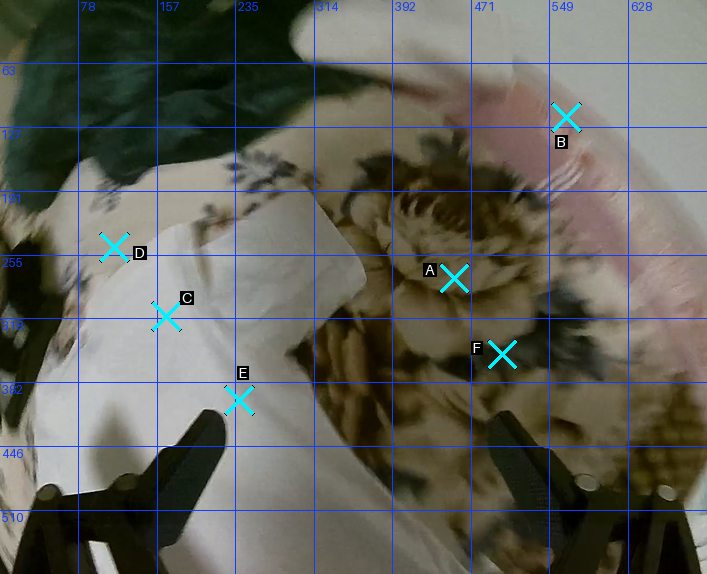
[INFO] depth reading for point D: 0.313 meters
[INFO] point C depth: 0.274 meters
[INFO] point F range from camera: 0.234 meters
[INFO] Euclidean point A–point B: 0.302 meters
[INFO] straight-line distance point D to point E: 0.253 meters
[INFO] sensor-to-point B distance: 0.314 meters
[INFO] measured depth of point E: 0.242 meters
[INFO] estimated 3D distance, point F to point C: 0.302 meters
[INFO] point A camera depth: 0.251 meters
